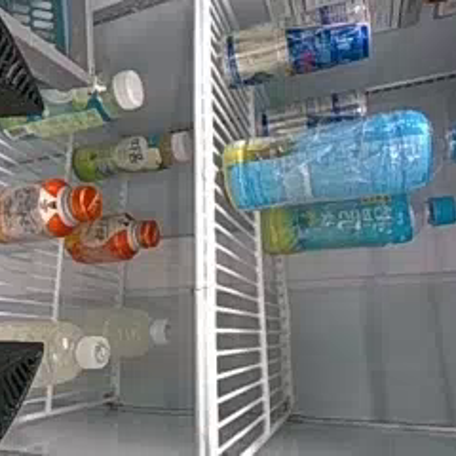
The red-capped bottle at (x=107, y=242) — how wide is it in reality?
6.0 cm

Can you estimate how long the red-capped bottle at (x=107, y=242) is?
13.5 cm

